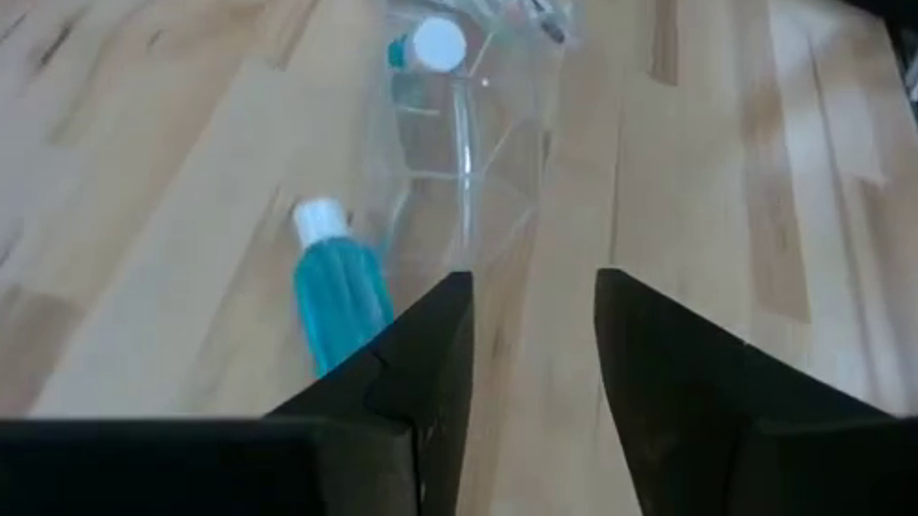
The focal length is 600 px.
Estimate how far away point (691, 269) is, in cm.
34.1
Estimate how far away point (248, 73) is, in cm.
31.5
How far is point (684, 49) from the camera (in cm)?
44.7
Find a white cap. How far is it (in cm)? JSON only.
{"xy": [320, 217], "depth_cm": 27.2}
